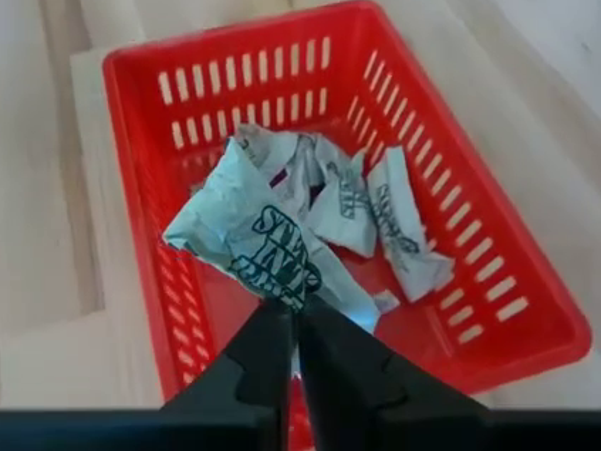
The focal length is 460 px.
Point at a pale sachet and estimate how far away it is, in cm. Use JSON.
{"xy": [424, 269], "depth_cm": 16.9}
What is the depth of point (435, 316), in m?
0.178
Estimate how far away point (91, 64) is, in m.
0.258
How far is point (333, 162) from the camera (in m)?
0.202
